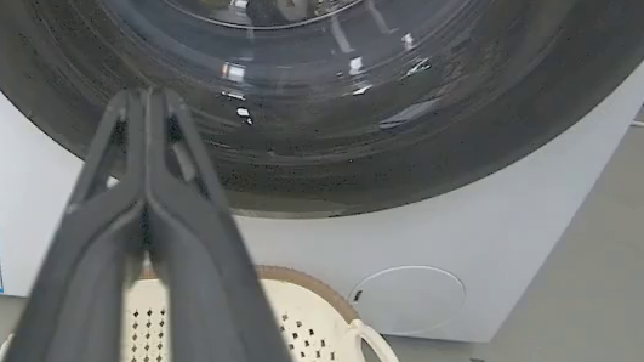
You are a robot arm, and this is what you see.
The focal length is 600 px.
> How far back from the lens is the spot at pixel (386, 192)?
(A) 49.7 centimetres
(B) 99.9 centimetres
A
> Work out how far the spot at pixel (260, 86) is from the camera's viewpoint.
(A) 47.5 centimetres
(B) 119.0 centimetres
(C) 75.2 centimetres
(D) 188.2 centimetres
A
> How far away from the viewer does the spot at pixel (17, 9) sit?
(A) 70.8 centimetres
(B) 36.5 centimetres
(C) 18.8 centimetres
B
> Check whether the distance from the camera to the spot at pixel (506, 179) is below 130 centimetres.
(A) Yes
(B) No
A
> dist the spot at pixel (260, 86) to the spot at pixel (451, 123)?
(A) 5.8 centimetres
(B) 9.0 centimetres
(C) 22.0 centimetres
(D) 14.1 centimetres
D
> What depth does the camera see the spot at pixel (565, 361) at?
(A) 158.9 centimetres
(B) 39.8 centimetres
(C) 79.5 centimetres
C
